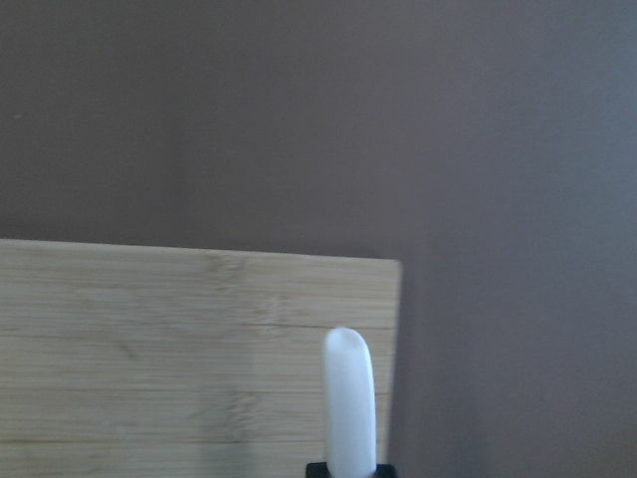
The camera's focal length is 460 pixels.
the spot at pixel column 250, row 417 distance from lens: 8.4 in
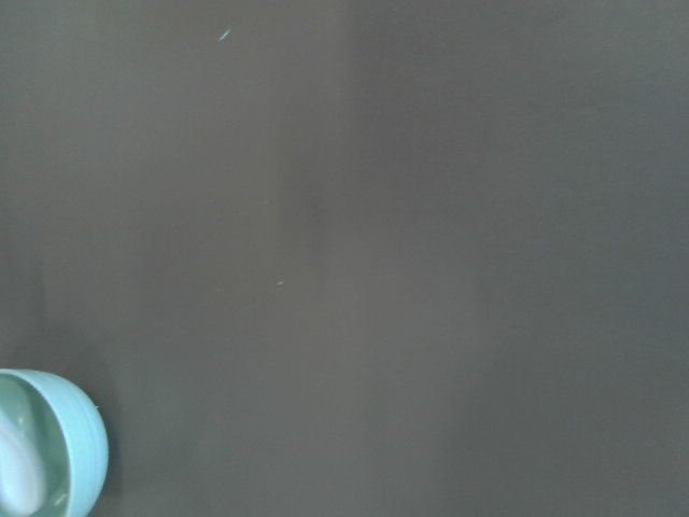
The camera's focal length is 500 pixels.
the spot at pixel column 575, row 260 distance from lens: 9.8 in
